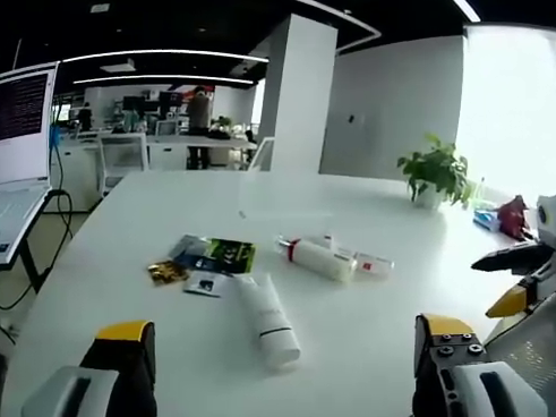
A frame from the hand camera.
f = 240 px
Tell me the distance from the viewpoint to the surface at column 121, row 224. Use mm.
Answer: I'd estimate 509 millimetres.
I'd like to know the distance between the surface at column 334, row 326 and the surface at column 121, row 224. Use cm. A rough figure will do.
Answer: roughly 53 centimetres
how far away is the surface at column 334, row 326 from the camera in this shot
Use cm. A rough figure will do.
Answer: The depth is 31 centimetres.
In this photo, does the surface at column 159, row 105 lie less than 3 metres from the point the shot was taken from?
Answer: no
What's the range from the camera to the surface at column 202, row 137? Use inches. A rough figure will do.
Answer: Roughly 120 inches.
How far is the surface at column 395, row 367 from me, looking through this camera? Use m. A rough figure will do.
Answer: Around 0.23 metres.
